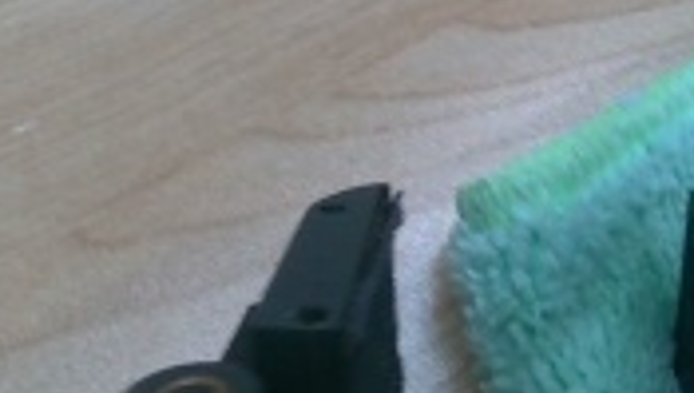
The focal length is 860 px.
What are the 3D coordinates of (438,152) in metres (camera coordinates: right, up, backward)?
(0.013, 0.006, -0.123)

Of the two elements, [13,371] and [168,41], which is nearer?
[13,371]

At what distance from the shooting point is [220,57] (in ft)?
0.42

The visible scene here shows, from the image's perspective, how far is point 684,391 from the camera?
3.56 inches

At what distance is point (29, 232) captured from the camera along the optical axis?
4.57 inches

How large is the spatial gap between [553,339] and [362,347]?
0.03m

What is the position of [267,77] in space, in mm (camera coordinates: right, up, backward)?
(-11, 17, -128)

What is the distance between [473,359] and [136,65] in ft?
0.21

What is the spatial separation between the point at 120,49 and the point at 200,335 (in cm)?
4.4

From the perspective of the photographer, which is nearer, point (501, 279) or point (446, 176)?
point (501, 279)

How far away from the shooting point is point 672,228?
10.2 cm

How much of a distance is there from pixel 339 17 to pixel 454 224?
0.04 meters

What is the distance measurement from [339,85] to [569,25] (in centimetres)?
3.8

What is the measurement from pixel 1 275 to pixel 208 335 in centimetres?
2.6

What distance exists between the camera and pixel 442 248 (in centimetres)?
11.0

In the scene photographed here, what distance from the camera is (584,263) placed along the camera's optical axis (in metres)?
0.10

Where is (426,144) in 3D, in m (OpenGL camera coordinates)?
(0.012, 0.007, -0.123)

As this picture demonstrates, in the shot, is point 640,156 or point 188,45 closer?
point 640,156

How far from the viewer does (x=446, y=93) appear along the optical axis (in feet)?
0.42

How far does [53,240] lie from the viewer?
4.55 inches

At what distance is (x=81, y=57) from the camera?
128 mm
